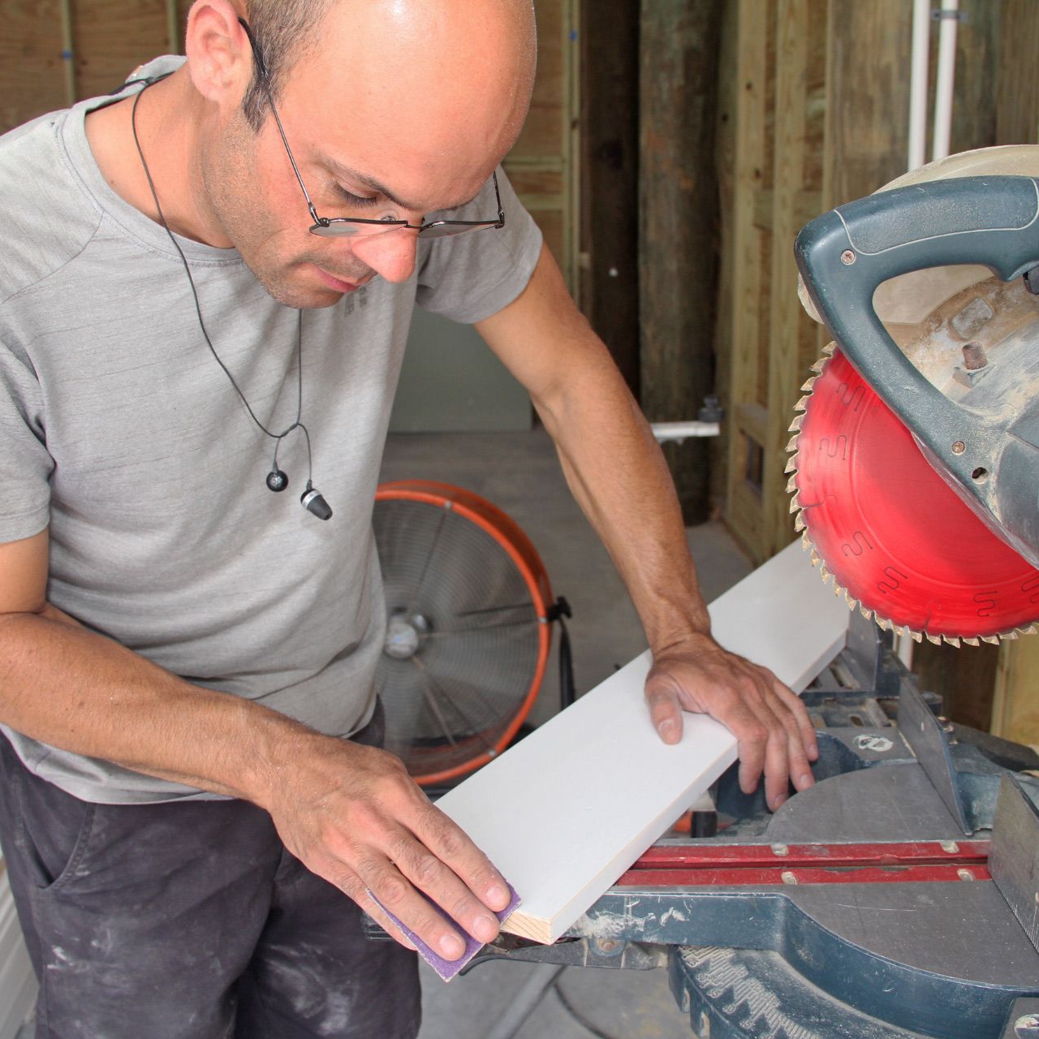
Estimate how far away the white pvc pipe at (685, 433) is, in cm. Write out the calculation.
Opposite edges: (652, 433), (720, 429)
Actual span: about 14.0 cm
Span in the image = sqrt((720 - 652)^2 + (433 - 429)^2) = 68 px
Focal length: about 1170 px
Distance = focal length * actual span / span in the image = 1170 * 14.0 / 68 = 240.9 cm
